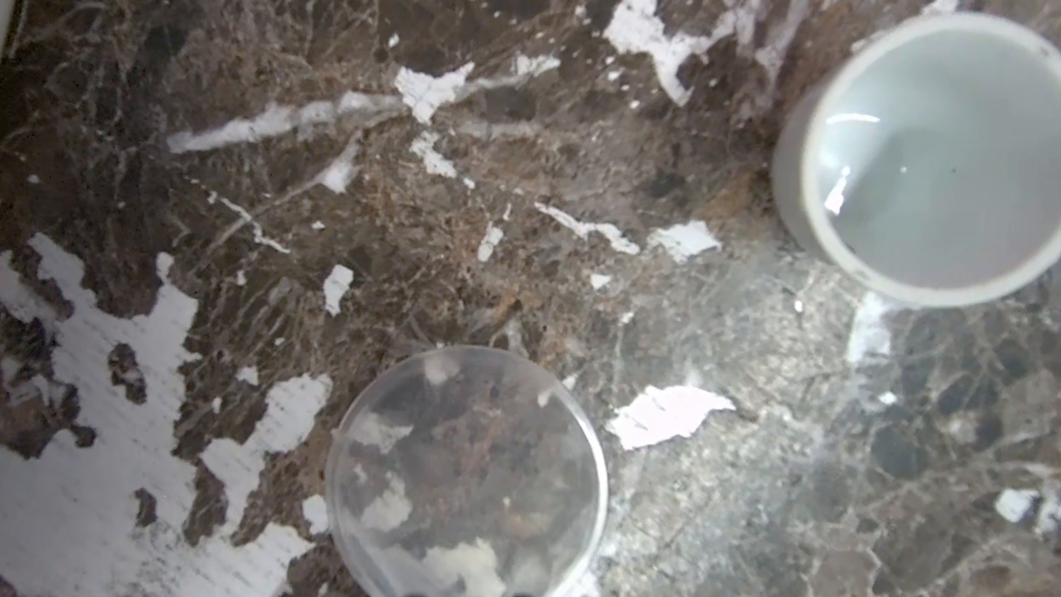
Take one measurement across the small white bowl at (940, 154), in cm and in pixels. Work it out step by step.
Real size ≈ 4.6 cm
Edges: (854, 55), (1037, 276)
Size in the image = √((1037 - 854)² + (276 - 55)²) = 287 px
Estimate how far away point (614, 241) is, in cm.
14.8
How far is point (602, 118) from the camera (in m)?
0.145
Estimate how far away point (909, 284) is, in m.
0.109
